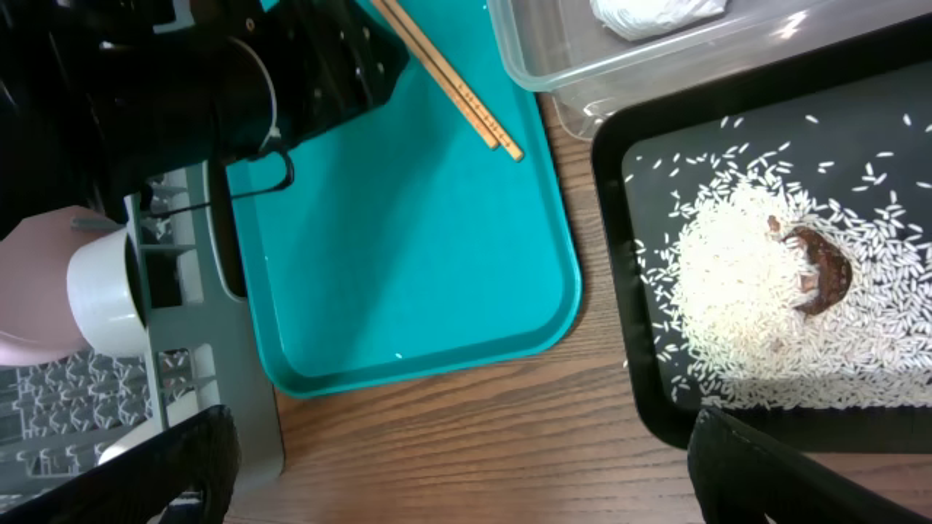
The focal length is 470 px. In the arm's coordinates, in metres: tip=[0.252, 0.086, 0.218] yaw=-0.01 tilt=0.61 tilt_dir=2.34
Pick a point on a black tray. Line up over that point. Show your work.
Black tray: at (875, 430)
Where the gripper would land: (619, 316)
Gap right in the picture ≈ 0.123 m
Gap up in the picture ≈ -0.050 m
Picture right, in the arm's axes = (cos(yaw), sin(yaw)) = (cos(-0.01), sin(-0.01)) = (1.000, -0.010)
Picture up, in the arm's axes = (-sin(yaw), cos(yaw)) = (0.010, 1.000)
Move = gap right × picture right + gap up × picture up = 0.123 × (1.000, -0.010) + (-0.050) × (0.010, 1.000) = (0.122, -0.051) m
Target = tip + move = (0.252, 0.086) + (0.122, -0.051) = (0.374, 0.035) m
Distance to move = √(0.122² + (-0.051)²) = 0.132 m
Lined up already (within 0.02 m)? 0.132 ≥ 0.02, so no
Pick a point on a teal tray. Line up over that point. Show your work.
Teal tray: at (412, 268)
Where the gripper would land: (619, 316)
Gap right in the picture ≈ -0.157 m
Gap up in the picture ≈ 0.026 m
Picture right, in the arm's axes = (cos(yaw), sin(yaw)) = (cos(-0.01), sin(-0.01)) = (1.000, -0.010)
Picture up, in the arm's axes = (-sin(yaw), cos(yaw)) = (0.010, 1.000)
Move = gap right × picture right + gap up × picture up = -0.157 × (1.000, -0.010) + 0.026 × (0.010, 1.000) = (-0.157, 0.028) m
Target = tip + move = (0.252, 0.086) + (-0.157, 0.028) = (0.095, 0.114) m
Distance to move = √((-0.157)² + 0.028²) = 0.159 m
Lined up already (within 0.02 m)? 0.159 ≥ 0.02, so no
